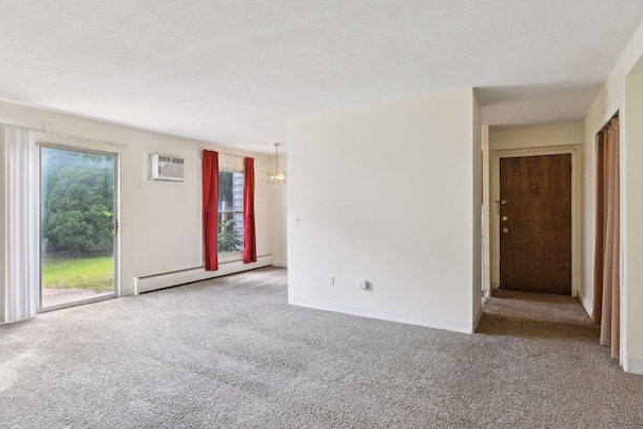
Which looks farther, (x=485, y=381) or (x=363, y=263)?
(x=363, y=263)

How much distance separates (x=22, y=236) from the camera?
413 centimetres

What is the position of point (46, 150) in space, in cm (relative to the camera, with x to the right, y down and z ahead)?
(-344, -80, 445)

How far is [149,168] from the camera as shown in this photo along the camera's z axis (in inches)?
217

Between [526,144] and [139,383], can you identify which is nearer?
[139,383]

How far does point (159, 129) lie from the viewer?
5339 millimetres

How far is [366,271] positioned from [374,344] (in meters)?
1.02

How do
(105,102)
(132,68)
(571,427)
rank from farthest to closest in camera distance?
(105,102) > (132,68) > (571,427)

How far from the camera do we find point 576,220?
497 cm

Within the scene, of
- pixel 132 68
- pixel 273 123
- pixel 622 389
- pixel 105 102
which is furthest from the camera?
pixel 273 123

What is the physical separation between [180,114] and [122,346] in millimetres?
2766

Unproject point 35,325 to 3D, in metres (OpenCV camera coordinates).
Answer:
(-3.15, 1.22, 3.92)

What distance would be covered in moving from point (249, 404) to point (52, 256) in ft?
12.4

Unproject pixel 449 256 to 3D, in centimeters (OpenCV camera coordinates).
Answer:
(133, 44, 361)

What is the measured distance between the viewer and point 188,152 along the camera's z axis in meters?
6.14

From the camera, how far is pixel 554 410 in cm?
214

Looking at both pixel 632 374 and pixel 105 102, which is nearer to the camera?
pixel 632 374

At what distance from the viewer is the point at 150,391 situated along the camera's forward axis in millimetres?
2461

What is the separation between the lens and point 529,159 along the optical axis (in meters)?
5.25

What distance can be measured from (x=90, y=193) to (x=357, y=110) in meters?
3.79

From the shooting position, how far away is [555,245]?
5.10m

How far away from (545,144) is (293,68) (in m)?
4.06

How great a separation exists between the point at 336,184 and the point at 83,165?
345 cm
